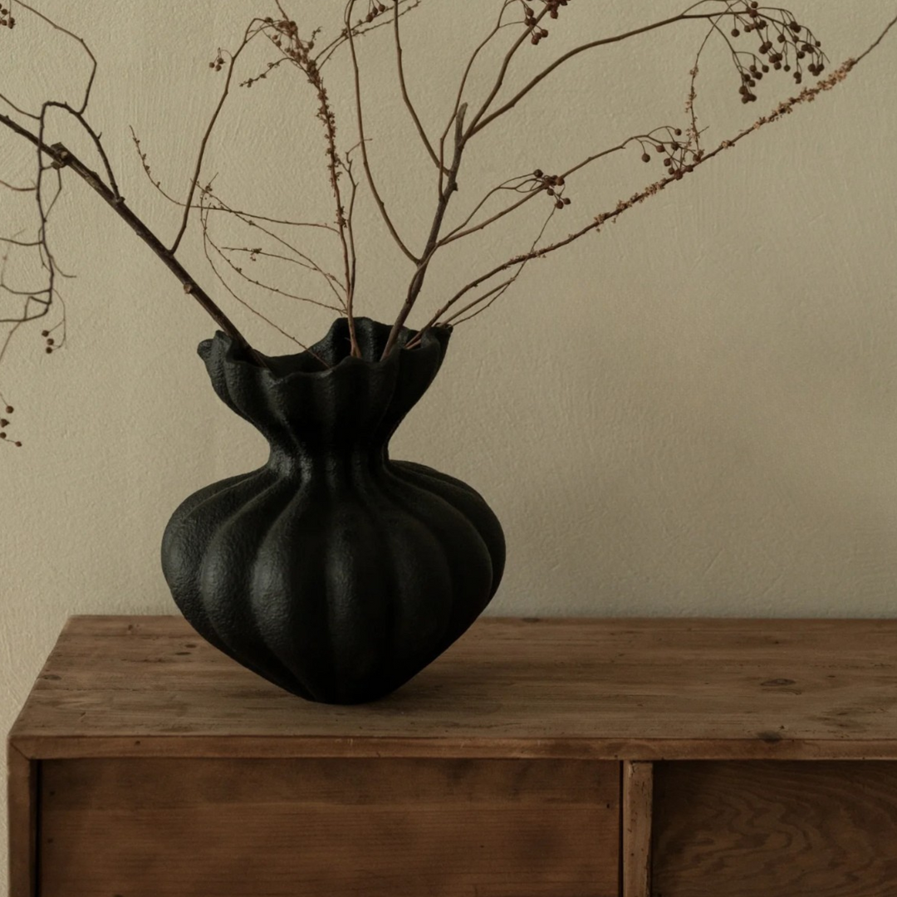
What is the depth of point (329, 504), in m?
1.625
